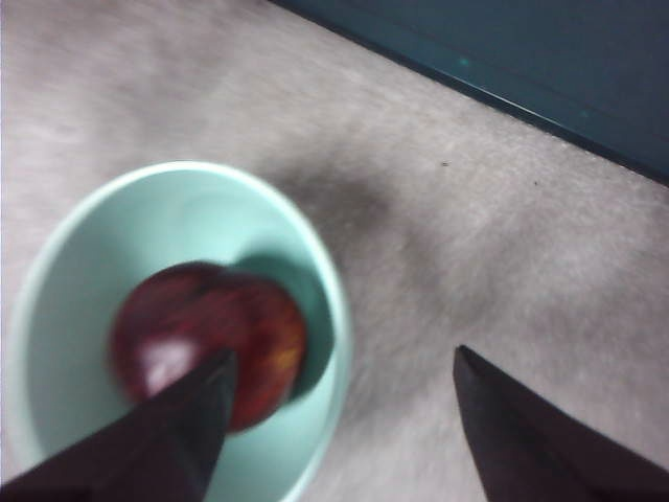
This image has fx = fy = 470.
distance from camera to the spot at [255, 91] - 22 centimeters
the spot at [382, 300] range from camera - 19 centimeters
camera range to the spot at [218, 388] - 11 centimeters
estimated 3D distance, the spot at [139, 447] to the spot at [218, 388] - 3 centimeters
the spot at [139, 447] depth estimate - 8 centimeters
